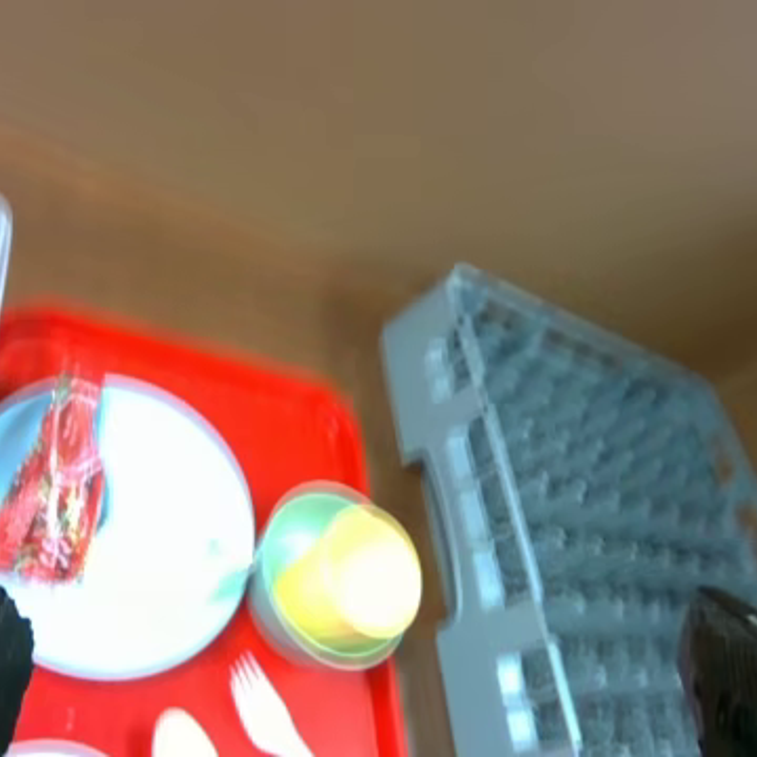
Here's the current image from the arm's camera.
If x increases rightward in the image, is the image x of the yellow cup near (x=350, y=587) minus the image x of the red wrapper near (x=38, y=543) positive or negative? Positive
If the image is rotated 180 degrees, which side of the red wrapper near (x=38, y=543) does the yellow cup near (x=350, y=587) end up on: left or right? Left
